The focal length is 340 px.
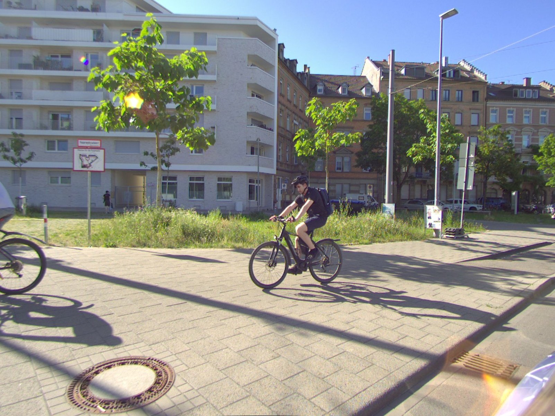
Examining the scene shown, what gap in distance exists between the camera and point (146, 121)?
31.0ft

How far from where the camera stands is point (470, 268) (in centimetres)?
771

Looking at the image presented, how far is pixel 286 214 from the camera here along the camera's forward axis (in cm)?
551

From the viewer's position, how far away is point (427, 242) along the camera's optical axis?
11.7 metres

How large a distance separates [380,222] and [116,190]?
2979 cm

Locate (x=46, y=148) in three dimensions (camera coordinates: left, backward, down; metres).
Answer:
(22.68, -32.65, -5.56)

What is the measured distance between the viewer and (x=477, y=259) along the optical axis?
932 centimetres

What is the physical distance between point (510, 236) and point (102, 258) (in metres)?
15.6

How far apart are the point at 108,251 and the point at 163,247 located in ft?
4.34

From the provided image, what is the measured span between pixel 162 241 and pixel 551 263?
1022 centimetres

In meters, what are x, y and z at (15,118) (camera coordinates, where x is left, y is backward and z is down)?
(26.93, -34.02, -8.85)

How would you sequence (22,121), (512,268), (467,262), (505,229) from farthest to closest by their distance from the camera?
(22,121), (505,229), (467,262), (512,268)

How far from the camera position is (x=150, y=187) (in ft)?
110

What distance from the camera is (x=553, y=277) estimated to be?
7038 millimetres

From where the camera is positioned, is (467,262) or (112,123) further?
(112,123)

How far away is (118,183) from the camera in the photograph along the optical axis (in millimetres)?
35543

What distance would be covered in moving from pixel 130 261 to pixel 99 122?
20.0 ft

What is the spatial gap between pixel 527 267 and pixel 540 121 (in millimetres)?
56983

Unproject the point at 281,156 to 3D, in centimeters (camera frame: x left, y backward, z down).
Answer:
(-44, -4007, -579)

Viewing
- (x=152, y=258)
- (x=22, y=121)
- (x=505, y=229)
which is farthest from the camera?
(x=22, y=121)

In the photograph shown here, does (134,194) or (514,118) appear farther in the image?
(514,118)

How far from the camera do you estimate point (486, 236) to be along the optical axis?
48.2 ft

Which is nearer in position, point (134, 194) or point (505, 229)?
point (505, 229)
